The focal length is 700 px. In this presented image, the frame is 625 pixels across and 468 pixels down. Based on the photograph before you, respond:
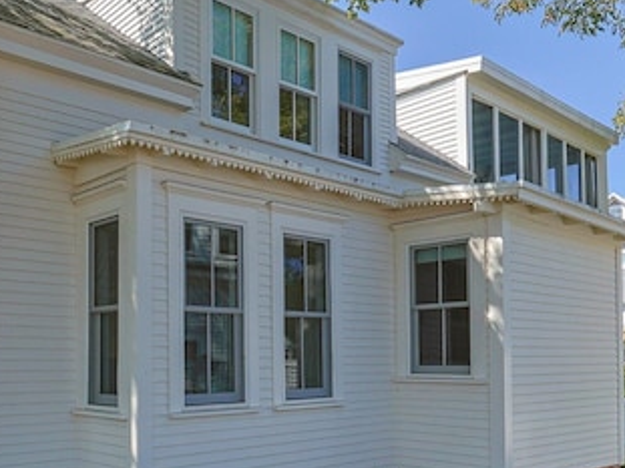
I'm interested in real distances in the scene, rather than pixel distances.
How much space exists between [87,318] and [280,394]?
2144 millimetres

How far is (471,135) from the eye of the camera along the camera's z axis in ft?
38.0

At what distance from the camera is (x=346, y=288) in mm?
8221

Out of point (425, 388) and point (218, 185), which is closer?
point (218, 185)

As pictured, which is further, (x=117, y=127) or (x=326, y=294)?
(x=326, y=294)

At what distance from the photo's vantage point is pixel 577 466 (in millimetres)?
9145

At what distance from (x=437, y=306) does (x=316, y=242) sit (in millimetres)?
1752

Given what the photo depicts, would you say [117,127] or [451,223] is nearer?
[117,127]

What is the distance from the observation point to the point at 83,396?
6.39 m

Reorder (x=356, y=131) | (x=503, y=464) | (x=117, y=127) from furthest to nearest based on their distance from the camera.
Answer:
1. (x=356, y=131)
2. (x=503, y=464)
3. (x=117, y=127)

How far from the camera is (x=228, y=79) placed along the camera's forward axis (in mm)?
8587

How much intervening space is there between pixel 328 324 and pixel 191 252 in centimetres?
208

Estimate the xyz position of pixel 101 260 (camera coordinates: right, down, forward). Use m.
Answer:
(-2.05, 0.25, 6.52)

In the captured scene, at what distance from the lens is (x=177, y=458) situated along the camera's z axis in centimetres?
609

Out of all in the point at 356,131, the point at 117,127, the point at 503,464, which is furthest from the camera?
the point at 356,131

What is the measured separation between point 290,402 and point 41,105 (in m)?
3.94

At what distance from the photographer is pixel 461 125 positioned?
11420 mm

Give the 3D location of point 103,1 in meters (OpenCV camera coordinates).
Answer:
(-2.78, -3.07, 9.20)

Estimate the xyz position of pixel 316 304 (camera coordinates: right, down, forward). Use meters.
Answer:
(0.03, 0.80, 7.91)

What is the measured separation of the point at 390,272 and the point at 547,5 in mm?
6934

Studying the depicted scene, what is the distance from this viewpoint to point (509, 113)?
12292 millimetres

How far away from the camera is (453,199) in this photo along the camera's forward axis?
325 inches

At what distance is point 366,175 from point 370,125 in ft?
2.56
